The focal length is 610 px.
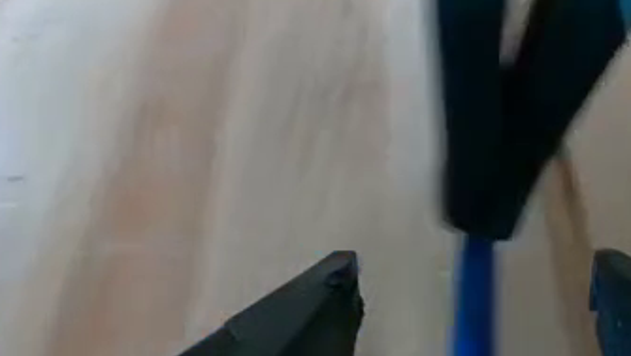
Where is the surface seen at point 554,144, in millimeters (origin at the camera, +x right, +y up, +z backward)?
(33, 5, -79)

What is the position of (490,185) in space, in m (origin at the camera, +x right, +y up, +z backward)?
(0.025, -0.001, -0.084)

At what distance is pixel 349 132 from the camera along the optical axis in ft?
0.513

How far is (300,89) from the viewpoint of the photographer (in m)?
0.170

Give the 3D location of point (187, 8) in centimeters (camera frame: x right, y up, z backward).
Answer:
(-4.0, 5.4, -20.5)

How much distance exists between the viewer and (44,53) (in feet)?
0.674

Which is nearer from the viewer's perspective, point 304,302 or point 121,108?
point 304,302

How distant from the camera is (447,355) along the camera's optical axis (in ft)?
0.378

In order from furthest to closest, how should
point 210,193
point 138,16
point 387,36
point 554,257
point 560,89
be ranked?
point 138,16, point 387,36, point 210,193, point 554,257, point 560,89

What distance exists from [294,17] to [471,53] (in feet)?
0.399

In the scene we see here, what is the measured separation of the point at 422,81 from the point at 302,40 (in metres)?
0.041

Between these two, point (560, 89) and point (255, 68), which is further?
point (255, 68)

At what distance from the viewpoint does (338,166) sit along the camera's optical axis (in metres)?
0.151

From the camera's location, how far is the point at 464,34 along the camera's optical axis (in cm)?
7.6

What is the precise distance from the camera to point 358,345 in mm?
121

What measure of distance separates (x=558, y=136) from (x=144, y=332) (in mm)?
96

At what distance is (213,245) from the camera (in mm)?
144

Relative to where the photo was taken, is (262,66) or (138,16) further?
(138,16)

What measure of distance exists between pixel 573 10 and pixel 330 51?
11.1cm

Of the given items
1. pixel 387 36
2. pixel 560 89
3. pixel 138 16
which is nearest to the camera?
pixel 560 89

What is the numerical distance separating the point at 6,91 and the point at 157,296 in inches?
3.72

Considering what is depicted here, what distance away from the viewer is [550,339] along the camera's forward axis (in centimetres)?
11.2

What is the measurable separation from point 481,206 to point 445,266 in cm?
4.4
